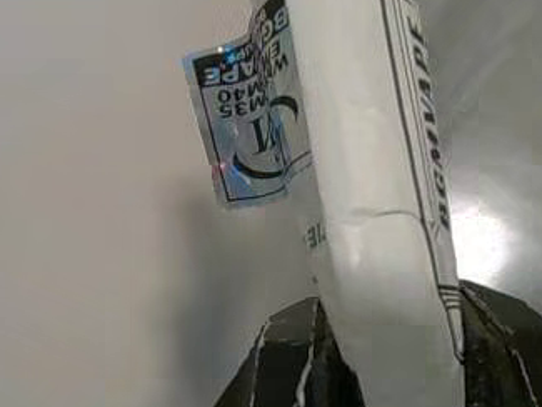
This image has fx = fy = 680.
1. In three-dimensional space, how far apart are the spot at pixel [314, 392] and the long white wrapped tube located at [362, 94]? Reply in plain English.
About 3.0 cm apart.
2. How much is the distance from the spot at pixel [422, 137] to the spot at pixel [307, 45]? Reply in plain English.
Best guess: 1.5 cm.
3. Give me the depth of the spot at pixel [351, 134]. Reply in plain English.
6.6 cm.
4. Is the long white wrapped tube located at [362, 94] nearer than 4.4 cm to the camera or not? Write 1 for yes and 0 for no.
0
